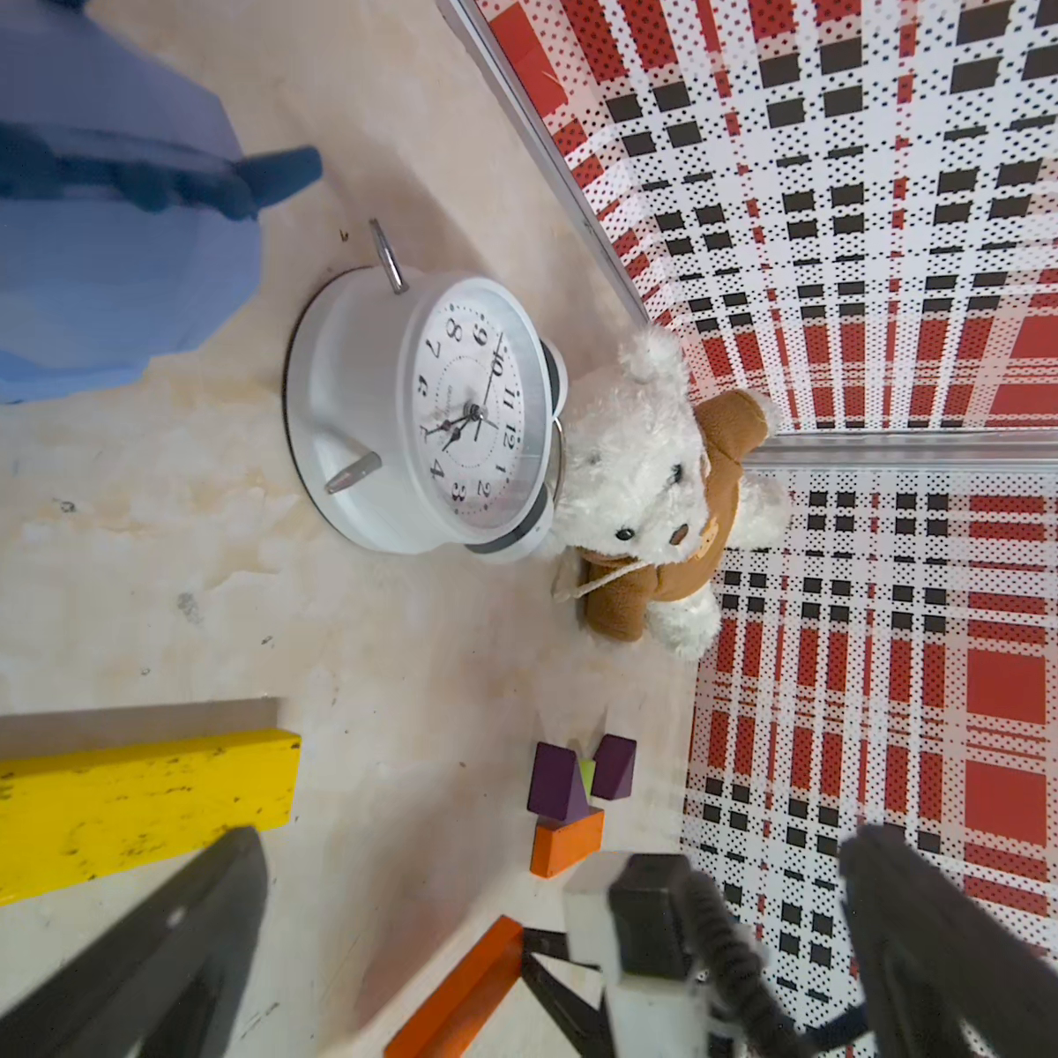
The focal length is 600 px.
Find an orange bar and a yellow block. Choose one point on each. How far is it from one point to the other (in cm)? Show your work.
Orange bar: at (451, 1016), depth ≈ 27.2 cm
Yellow block: at (58, 821), depth ≈ 15.2 cm
Difference in the image plane ≈ 16.1 cm
Depth difference = 27.2 - 15.2 = 12.0 cm
Total distance = √(difference in the image plane² + depth difference²) = √(16.1² + 12.0²) = 20.1 cm
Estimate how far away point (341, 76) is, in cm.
23.4
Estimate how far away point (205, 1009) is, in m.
0.081
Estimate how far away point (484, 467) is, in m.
0.261
